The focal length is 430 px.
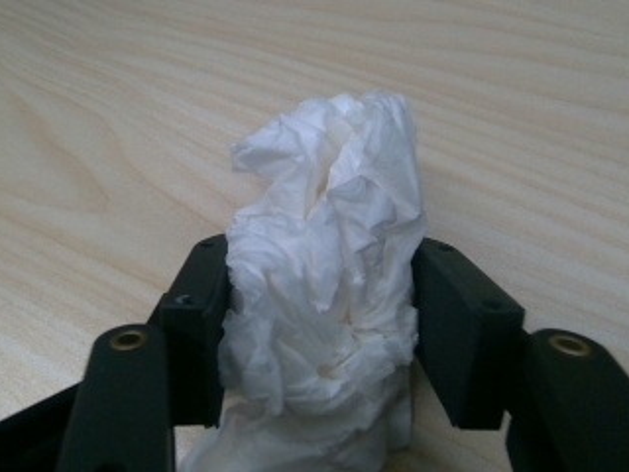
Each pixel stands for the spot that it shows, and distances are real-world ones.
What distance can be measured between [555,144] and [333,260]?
9.5cm

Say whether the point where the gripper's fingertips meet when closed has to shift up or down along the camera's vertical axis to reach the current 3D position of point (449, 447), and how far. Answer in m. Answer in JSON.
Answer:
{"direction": "down", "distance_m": 0.039}

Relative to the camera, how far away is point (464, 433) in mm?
102

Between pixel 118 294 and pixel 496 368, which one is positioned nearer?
pixel 496 368

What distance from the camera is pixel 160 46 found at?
0.159m

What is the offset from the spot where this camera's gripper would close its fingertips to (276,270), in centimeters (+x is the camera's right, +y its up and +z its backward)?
(-0.7, 0.0, 3.2)

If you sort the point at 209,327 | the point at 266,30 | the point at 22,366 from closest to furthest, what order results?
the point at 209,327 → the point at 22,366 → the point at 266,30

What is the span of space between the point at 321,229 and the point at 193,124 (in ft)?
0.267

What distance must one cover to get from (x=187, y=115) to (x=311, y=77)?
0.149 feet

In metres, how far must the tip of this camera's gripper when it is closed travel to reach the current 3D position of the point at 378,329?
0.033

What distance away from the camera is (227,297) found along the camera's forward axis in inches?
3.15

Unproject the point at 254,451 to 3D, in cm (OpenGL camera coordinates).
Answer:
(-1.2, -4.1, -8.1)

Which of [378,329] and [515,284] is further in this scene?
[515,284]

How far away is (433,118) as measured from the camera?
0.142 m

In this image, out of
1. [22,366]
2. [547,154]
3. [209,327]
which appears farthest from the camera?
[547,154]

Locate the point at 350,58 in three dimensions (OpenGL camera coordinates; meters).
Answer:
(0.013, 0.064, -0.154)

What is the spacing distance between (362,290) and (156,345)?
1.59 inches

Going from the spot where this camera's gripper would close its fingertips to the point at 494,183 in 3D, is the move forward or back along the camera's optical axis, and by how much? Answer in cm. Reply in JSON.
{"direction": "forward", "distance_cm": 1.9}

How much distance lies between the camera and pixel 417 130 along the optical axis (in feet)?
0.461

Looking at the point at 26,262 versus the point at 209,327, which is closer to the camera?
the point at 209,327

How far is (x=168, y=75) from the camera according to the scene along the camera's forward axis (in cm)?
15.3

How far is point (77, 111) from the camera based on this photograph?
14.7cm

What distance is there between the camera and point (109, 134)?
142 millimetres

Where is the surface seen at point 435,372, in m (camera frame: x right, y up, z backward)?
(0.022, -0.025, -0.082)

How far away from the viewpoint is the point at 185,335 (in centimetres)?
6.8

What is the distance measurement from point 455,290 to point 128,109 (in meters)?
0.127

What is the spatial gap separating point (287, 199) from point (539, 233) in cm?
7.6
